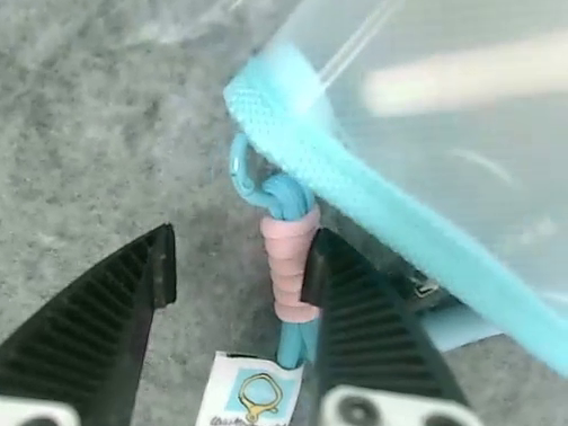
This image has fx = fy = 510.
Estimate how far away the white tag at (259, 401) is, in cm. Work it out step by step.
Actual size ≈ 2.7 cm
Opposite edges: (206, 390), (293, 409)
Size in the image = √((293 − 206)² + (409 − 390)²) = 89 px
Distance from the camera = focal length × actual size / size in the image = 510 × 2.7 / 89 = 15.5 cm
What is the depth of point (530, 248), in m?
0.14
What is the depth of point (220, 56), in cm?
11.2
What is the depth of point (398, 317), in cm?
9.7
